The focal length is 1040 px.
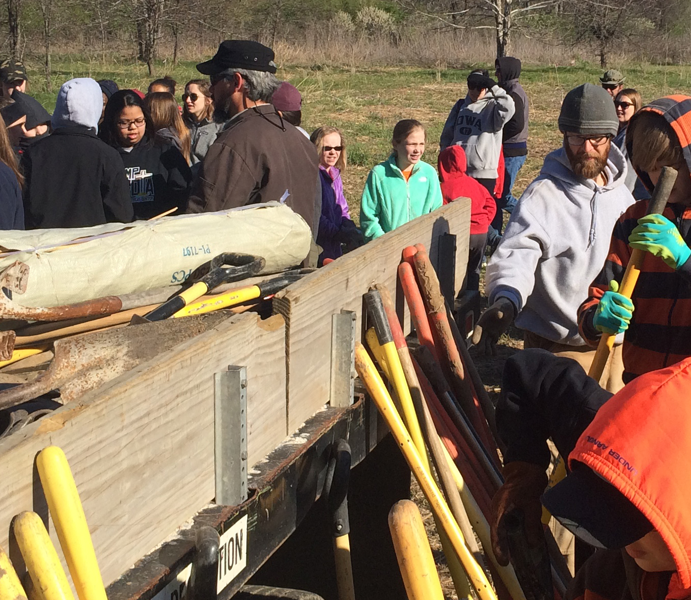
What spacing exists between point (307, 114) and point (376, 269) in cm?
1771

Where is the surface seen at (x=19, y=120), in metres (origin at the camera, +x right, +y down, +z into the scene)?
(-2.15, -1.20, 7.17)

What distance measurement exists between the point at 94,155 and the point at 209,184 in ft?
4.78

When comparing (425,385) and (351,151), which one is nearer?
(425,385)

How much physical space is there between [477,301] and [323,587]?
1.33 metres

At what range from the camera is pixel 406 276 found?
327cm

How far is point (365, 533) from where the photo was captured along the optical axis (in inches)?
147

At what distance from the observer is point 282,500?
8.04ft

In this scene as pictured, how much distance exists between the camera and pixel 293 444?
2547mm

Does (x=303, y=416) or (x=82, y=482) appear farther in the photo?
(x=303, y=416)

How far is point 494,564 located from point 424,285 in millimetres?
845

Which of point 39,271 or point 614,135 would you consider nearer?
point 39,271

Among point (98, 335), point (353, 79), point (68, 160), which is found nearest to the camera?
point (98, 335)

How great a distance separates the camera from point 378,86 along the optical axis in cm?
2494

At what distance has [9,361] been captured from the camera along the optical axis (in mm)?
2527

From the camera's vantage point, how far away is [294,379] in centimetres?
257

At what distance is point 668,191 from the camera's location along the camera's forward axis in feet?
10.9

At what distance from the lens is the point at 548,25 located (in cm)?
3891

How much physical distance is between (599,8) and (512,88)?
31.2m

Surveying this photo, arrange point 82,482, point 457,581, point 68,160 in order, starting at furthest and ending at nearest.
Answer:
point 68,160 → point 457,581 → point 82,482

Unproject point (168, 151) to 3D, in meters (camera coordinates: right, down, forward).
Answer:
(-1.15, -0.99, 6.99)

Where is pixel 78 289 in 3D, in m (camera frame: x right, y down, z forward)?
(-0.64, -0.03, 2.65)

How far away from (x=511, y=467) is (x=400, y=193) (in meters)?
3.77
